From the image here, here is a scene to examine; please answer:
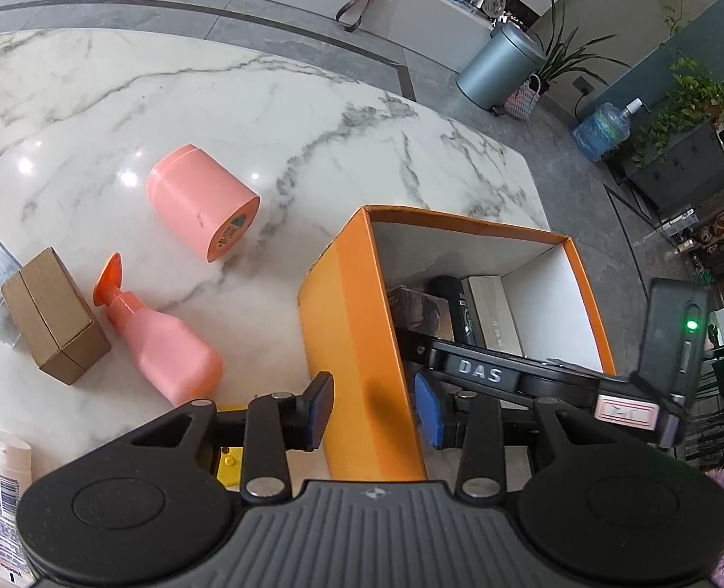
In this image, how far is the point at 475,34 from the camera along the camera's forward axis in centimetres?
132.7

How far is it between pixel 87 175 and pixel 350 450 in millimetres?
296

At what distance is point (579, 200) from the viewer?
1614 mm

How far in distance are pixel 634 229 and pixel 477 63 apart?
1618 mm

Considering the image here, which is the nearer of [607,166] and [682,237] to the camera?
[607,166]

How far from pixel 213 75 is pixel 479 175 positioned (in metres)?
0.365

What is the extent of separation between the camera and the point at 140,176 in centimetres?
25.7

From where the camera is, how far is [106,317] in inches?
8.27

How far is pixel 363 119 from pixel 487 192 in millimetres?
193

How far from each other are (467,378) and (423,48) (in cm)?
173.8

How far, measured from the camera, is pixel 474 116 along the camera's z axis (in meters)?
1.413

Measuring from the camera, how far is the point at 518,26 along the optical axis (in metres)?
1.309

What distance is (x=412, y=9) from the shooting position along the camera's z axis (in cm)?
122.9

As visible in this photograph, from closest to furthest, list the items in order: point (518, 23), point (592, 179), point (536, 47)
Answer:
point (536, 47) → point (518, 23) → point (592, 179)

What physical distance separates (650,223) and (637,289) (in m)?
1.291

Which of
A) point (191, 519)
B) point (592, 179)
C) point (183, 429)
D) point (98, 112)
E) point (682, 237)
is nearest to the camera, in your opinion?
point (191, 519)

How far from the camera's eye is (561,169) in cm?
167.5

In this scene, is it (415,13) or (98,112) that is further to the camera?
(415,13)

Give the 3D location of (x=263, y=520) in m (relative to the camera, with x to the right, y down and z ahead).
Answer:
(-0.017, 0.038, 0.051)

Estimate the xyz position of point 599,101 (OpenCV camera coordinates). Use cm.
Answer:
(157.7, -129.4, 183.3)

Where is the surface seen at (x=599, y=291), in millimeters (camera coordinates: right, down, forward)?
(1035, -10, 1365)

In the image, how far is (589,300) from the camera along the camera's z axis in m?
0.271

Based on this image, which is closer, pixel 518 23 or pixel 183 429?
pixel 183 429
